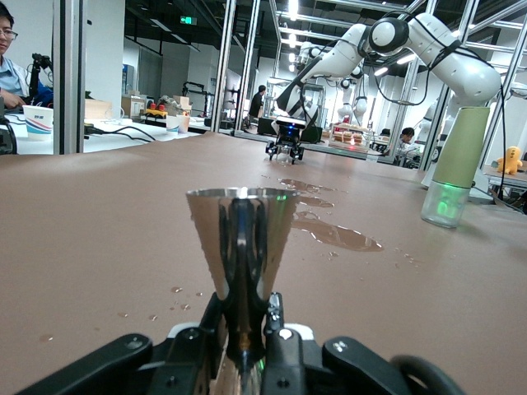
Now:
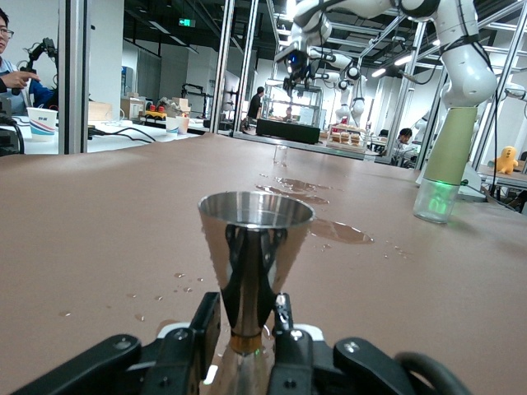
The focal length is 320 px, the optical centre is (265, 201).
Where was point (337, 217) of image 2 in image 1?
[342, 221]
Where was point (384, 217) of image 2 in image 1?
[392, 221]
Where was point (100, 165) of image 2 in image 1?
[96, 166]
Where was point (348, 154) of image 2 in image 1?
[350, 153]
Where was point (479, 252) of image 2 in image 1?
[493, 259]
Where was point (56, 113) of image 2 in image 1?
[52, 111]
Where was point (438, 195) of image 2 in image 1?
[447, 198]
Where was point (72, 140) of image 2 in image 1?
[68, 139]
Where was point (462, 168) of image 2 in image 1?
[473, 170]
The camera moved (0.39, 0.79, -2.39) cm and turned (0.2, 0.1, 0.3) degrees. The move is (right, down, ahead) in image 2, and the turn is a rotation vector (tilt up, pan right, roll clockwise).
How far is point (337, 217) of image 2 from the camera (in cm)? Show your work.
Same point in image 1: (342, 221)
Lens distortion: small
Without the rotation = (342, 221) rotated by (-0.2, -0.1, -0.3) degrees = (342, 222)
Parallax in x = 342 − 337 = 5 px, too small to triangulate
Depth ≈ 57.7 cm
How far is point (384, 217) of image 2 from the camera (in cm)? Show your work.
Same point in image 1: (392, 221)
Lens distortion: small
Without the rotation = (392, 221) rotated by (-0.2, -0.1, -0.3) degrees = (391, 221)
Parallax in x = 391 − 384 = 7 px, too small to triangulate
Depth ≈ 63.2 cm
